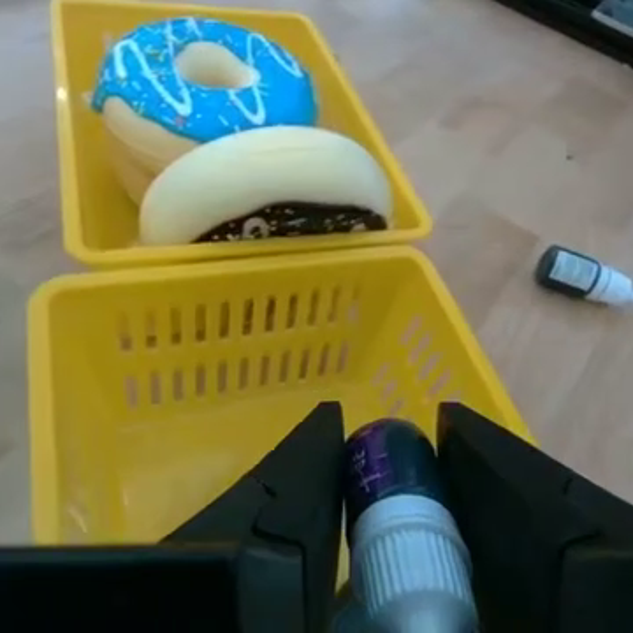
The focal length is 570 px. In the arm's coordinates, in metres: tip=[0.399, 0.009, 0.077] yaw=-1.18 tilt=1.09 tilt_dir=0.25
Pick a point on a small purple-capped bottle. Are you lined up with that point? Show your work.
Small purple-capped bottle: at (392, 498)
Spot straight below the gripper: (299, 562)
Error right in the image: about -0.006 m, ignoring height (the point only appears right of the landing spot because of the viewpoint)
Error up in the image: about -0.023 m, ignoring height (the point only appears above the landing spot because of the viewpoint)
Image right, in the arm's axes = (cos(yaw), sin(yaw)) = (cos(-1.18), sin(-1.18)) = (0.381, -0.925)
Image up, in the arm's axes = (-sin(yaw), cos(yaw)) = (0.925, 0.381)
Move = error right * image right + error up * image up = -0.006 * (0.381, -0.925) + (-0.023) * (0.925, 0.381) = (-0.024, -0.003) m
Goal = tip + move = (0.399, 0.009) + (-0.024, -0.003) = (0.375, 0.006) m
Length of the move = sqrt((-0.024)^2 + (-0.003)^2) = 0.024 m
Lined up (within 0.02 m)? 0.024 >= 0.02, so no
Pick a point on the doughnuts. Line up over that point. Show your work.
Doughnuts: at (192, 80)
Spot straight below the gripper: (299, 562)
Error right in the image: about -0.060 m
Error up in the image: about 0.148 m
Image right, in the arm's axes = (cos(yaw), sin(yaw)) = (cos(-1.18), sin(-1.18)) = (0.381, -0.925)
Image up, in the arm's axes = (-sin(yaw), cos(yaw)) = (0.925, 0.381)
Move = error right * image right + error up * image up = -0.060 * (0.381, -0.925) + 0.148 * (0.925, 0.381) = (0.114, 0.112) m
Goal = tip + move = (0.399, 0.009) + (0.114, 0.112) = (0.513, 0.121) m
Length of the move = sqrt(0.114^2 + 0.112^2) = 0.160 m
Already lined up (within 0.02 m)? 0.160 >= 0.02, so no
